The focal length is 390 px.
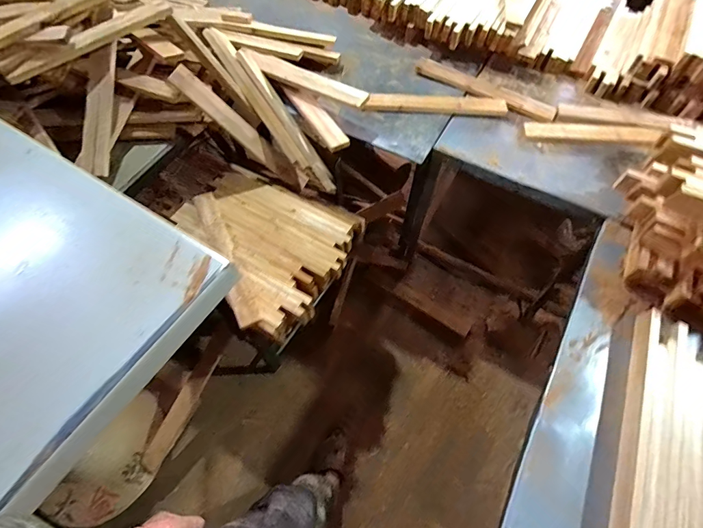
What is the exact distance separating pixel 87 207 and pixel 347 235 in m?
0.627

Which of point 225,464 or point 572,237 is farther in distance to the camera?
point 572,237

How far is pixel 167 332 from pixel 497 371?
4.250 ft

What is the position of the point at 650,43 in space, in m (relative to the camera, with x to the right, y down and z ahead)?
(0.957, -0.705, 1.232)

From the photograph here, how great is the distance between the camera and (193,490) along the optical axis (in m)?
1.270

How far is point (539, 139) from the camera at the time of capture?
46.00 inches

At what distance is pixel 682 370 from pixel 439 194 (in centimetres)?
107.4

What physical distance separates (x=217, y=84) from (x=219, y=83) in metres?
0.013

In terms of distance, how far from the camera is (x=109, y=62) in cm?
104.1

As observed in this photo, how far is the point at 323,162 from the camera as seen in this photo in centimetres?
119.9

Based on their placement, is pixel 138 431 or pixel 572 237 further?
pixel 572 237

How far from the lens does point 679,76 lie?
1167 mm

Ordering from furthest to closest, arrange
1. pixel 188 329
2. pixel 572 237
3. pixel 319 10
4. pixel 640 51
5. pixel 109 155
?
pixel 572 237
pixel 319 10
pixel 640 51
pixel 109 155
pixel 188 329

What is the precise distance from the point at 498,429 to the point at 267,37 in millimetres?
1590

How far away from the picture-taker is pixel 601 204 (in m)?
1.030

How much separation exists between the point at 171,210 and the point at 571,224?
163.7 cm

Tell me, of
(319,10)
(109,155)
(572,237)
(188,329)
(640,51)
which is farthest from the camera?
(572,237)

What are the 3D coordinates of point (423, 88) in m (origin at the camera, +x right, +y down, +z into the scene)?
(0.240, -0.584, 1.283)

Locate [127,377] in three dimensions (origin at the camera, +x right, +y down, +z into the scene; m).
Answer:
(-0.326, 0.166, 0.561)

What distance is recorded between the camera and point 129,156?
1077mm

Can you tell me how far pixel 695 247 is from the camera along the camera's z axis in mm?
802

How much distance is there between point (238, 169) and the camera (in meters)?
1.257

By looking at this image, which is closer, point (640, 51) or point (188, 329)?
point (188, 329)
